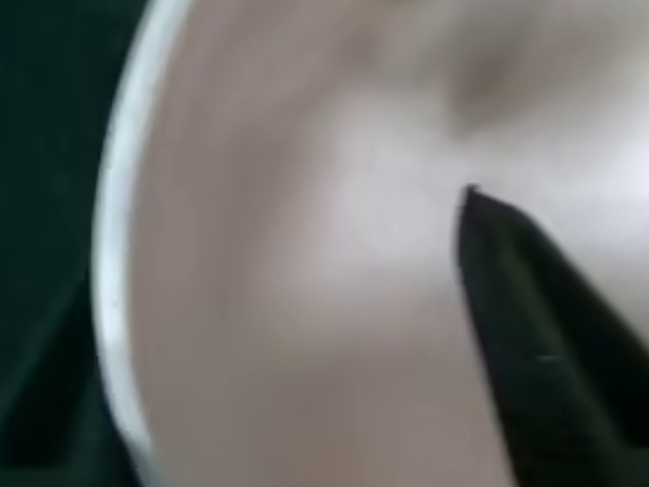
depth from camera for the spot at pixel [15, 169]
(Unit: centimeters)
13.7 cm

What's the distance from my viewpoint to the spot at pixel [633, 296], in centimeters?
15.1 cm

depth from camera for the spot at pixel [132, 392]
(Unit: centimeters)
7.7 cm

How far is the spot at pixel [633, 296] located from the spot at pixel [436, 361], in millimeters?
41 mm

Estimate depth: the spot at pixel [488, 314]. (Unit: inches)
4.2 in

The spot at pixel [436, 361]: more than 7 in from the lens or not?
no

